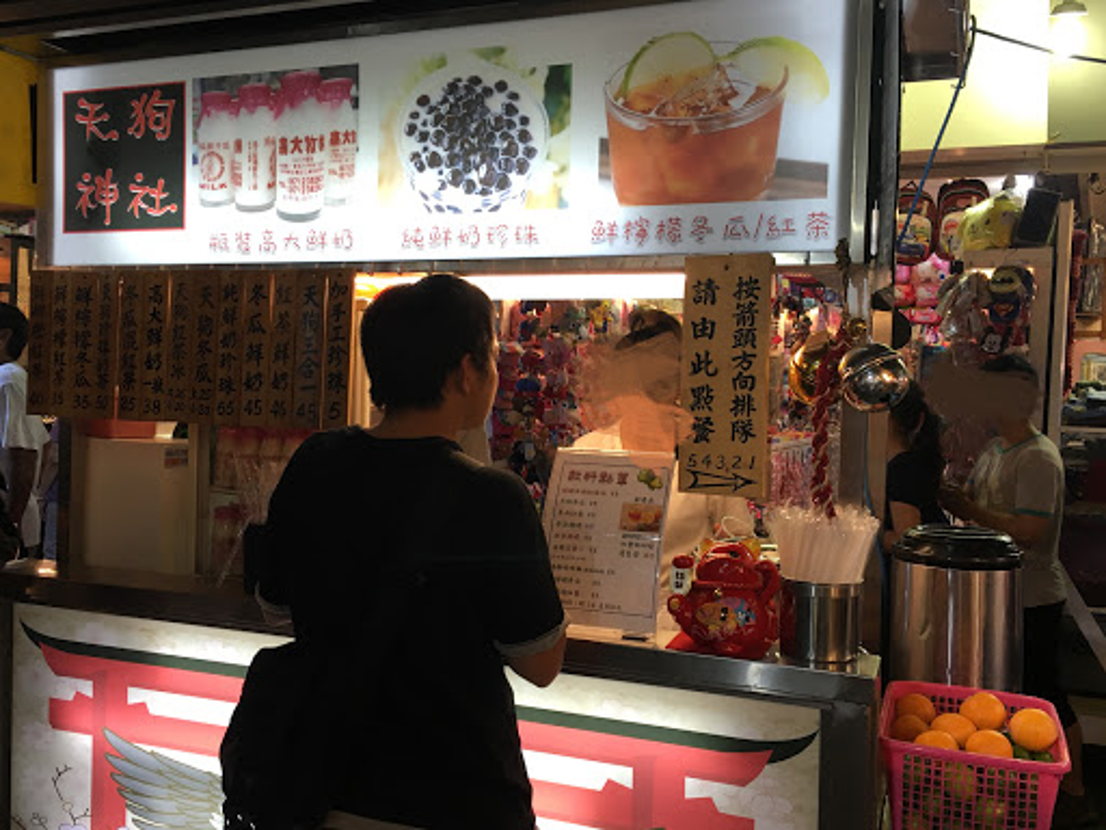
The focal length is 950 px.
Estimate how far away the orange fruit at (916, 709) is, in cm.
226.8
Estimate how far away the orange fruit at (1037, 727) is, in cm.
210.9
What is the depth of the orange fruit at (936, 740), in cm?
210.7
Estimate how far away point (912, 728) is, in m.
2.195
